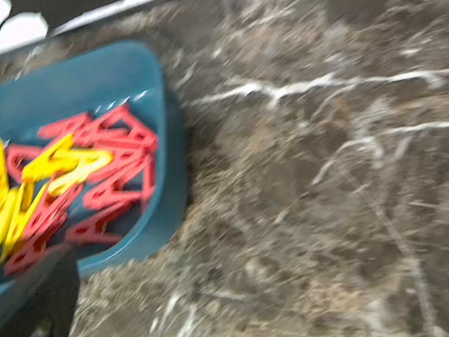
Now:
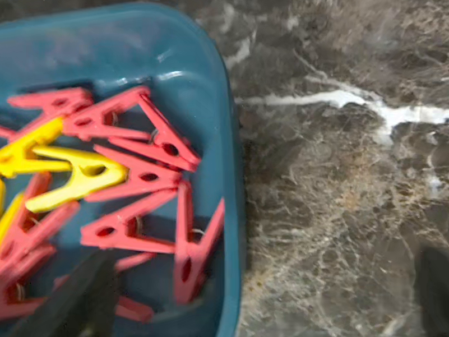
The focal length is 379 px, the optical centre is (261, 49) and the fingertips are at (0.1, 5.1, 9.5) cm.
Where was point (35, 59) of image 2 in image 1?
[55, 97]
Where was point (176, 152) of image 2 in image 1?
[143, 137]
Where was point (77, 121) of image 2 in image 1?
[82, 133]
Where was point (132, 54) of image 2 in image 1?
[116, 83]
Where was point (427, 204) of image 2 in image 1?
[299, 139]
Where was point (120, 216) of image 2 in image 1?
[108, 183]
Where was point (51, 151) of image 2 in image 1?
[64, 153]
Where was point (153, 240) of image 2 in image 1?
[128, 192]
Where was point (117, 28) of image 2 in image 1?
[105, 64]
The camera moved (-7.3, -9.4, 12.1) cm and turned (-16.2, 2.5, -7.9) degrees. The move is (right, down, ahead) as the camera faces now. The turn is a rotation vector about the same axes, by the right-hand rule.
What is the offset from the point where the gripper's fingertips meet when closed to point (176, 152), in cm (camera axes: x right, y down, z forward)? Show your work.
Match in image 1: (143, 137)
Lens distortion: small
With the camera's turn undone = (143, 137) rotated by (16.2, -2.5, 7.9) degrees = (123, 11)
Shift in y = 11 - 152 = -141 px
Pixels from centre = 11 - 49 = -38 px
Depth = (focal length * move down - pixels from centre * move ahead) / shift = (379 * (-9.4) - (-38) * 12.1) / (-141) = (-3562.6 - (-459.8)) / (-141) = -3102.8 / (-141) = 22.0 cm
Right of the camera ≈ -4.9 cm
Down from the camera ≈ 5.6 cm
Offset = (right, down, depth) - fingertips = (-4.9, 5.6, 22.0) - (0.1, 5.1, 9.5) = (-5.0, 0.5, 12.5) cm
Is that point where the fingertips would close? no
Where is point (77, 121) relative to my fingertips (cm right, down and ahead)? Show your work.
Match in image 1: (82, 133)
Lens distortion: small
With the camera's turn undone = (82, 133) rotated by (16.2, -2.5, 7.9) degrees = (61, -1)
Shift in y = -1 - 121 = -122 px
Pixels from centre = -1 - 49 = -50 px
Depth = (focal length * move down - pixels from centre * move ahead) / shift = (379 * (-9.4) - (-50) * 12.1) / (-122) = (-3562.6 - (-605)) / (-122) = -2957.6 / (-122) = 24.2 cm
Right of the camera ≈ -11.8 cm
Down from the camera ≈ 4.3 cm
Offset = (right, down, depth) - fingertips = (-11.8, 4.3, 24.2) - (0.1, 5.1, 9.5) = (-11.9, -0.8, 14.7) cm
Is that point where the fingertips would close? no
